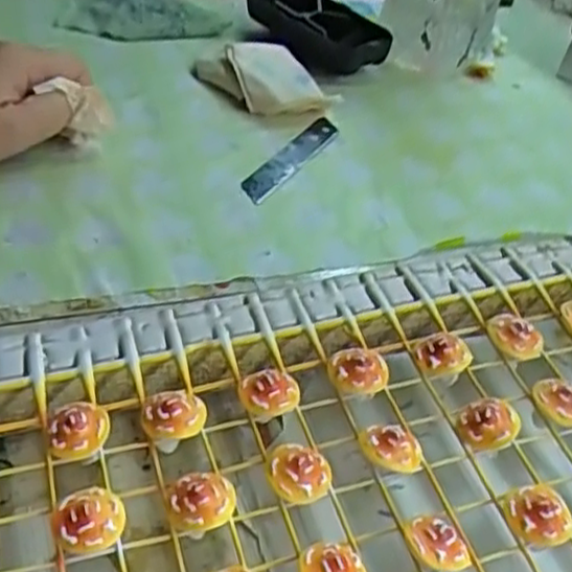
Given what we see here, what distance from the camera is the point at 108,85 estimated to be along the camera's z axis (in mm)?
482

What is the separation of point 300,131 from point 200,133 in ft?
0.201

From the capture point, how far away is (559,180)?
45.5 cm

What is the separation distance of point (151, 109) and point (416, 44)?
0.633 feet

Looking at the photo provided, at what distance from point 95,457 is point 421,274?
0.142 meters

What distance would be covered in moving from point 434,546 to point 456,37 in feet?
1.315

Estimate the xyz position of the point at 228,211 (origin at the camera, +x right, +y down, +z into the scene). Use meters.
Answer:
(-0.029, -0.038, 0.386)

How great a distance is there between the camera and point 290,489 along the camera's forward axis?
8.58 inches

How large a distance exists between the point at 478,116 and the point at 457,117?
17 mm

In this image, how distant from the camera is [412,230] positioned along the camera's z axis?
394mm

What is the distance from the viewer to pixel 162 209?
1.236ft

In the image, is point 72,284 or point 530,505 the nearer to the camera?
point 530,505

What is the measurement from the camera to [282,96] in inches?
18.46

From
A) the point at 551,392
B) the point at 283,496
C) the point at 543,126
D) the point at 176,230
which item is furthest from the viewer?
the point at 543,126

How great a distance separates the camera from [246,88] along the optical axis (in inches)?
18.31

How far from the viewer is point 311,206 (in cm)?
39.1

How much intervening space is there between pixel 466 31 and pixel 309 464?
0.394 meters

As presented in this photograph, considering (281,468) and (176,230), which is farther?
(176,230)

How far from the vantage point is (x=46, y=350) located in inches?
9.99

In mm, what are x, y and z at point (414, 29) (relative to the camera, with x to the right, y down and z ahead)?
(87, -173, 523)

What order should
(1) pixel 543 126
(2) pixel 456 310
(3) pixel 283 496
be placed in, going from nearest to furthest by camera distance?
(3) pixel 283 496, (2) pixel 456 310, (1) pixel 543 126

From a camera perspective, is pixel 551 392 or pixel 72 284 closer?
pixel 551 392

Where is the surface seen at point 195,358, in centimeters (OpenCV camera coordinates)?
(-3.2, 2.5, 26.6)
